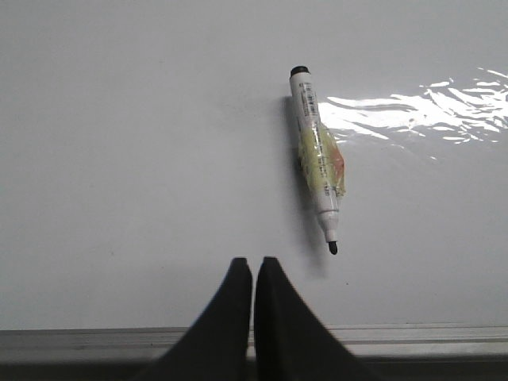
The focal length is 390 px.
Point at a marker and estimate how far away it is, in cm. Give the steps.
Position in the image: (321, 160)
Opposite edges: (301, 164), (340, 152)
Span in pixels = sqrt((340 - 301)^2 + (164 - 152)^2) = 41 px
Actual span: about 2.6 cm
Depth = focal length * actual span / span in pixels = 390 * 2.6 / 41 = 24.7 cm
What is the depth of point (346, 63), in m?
0.298
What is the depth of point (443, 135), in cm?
27.7
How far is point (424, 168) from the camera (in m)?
0.269
